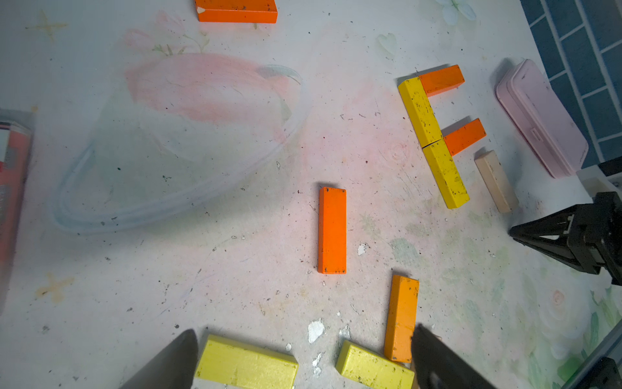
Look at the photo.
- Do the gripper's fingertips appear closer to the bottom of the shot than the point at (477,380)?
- No.
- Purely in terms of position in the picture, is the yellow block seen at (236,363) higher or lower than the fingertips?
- In the picture, the yellow block seen at (236,363) appears lower than the fingertips.
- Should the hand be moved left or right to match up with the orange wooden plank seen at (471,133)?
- Right, that's it.
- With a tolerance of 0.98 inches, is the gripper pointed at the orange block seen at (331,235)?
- no
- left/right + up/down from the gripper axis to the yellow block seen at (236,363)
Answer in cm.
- In gripper coordinates, pointing the fingers straight at the yellow block seen at (236,363) calls for a shift of 6.1 centimetres left and 11.8 centimetres down.
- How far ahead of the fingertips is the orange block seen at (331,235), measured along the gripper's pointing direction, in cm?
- That'd be 13.5 centimetres.
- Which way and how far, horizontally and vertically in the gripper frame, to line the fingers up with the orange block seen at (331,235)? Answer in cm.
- In gripper coordinates, pointing the fingers straight at the orange block seen at (331,235) calls for a shift of 2.9 centimetres right and 4.7 centimetres down.
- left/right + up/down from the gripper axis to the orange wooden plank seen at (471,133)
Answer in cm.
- Move the gripper 24.9 centimetres right and 3.2 centimetres up.
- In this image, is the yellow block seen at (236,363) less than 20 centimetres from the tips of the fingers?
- yes
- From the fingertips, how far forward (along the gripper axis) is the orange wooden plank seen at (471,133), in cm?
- Estimated 27.3 centimetres.
